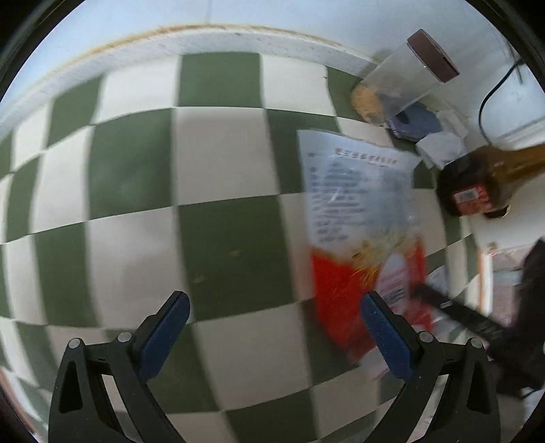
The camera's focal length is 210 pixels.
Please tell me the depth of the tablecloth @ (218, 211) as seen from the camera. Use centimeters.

The camera is 13.5 cm from the tablecloth @ (218, 211).

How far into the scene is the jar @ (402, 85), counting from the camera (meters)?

The jar @ (402, 85) sits about 0.137 m away.

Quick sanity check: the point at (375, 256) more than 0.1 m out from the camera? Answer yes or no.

Yes

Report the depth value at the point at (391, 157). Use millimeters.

It's 185 mm away.

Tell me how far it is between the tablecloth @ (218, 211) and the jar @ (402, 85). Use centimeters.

20.8 cm

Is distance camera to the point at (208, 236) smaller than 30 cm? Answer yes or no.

Yes

